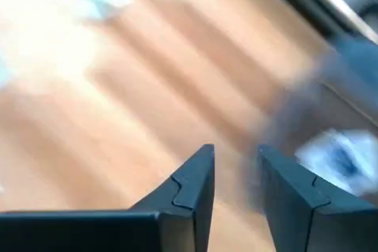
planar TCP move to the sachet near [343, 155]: right 11.1 cm; down 7.0 cm
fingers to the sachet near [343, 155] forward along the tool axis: 11.7 cm
